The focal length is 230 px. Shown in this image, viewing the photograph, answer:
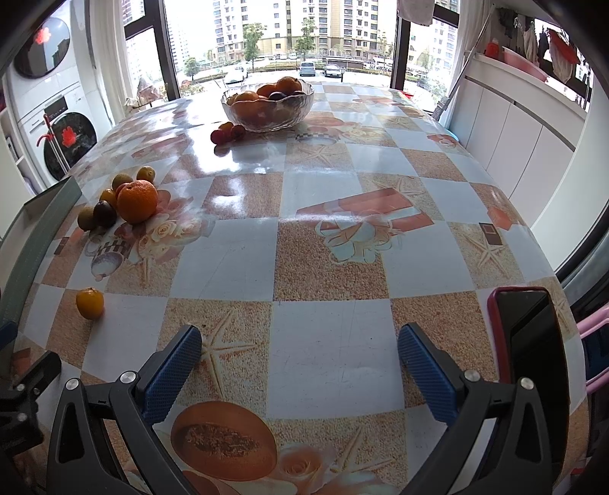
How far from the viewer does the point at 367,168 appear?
0.206 m

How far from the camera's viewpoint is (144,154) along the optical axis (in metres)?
0.264

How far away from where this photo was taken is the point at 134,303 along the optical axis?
126 mm

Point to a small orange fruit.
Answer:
(90, 303)

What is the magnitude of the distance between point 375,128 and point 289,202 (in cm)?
20.1

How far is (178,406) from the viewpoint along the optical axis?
0.090m

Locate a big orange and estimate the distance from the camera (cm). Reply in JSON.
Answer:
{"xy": [137, 201], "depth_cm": 15.6}

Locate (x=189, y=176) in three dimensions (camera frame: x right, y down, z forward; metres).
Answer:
(-0.112, -0.086, 0.210)

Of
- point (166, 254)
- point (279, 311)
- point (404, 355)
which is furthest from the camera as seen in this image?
point (166, 254)

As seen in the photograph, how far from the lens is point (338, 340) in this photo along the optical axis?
11.3cm

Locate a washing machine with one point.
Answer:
(82, 132)

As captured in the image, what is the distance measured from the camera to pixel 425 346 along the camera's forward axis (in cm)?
8.3

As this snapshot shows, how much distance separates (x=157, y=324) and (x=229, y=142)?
22.8 cm

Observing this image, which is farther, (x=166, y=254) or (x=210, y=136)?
(x=210, y=136)

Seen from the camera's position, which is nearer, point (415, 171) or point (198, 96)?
point (415, 171)

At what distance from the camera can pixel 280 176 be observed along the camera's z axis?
0.652ft

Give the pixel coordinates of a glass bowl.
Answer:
(267, 102)

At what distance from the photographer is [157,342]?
0.111 meters

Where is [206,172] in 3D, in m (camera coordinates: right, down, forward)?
(-0.093, -0.089, 0.211)

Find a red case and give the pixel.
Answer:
[533,350]

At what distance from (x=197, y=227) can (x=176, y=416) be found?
0.426 feet

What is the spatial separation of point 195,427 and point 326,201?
0.563ft
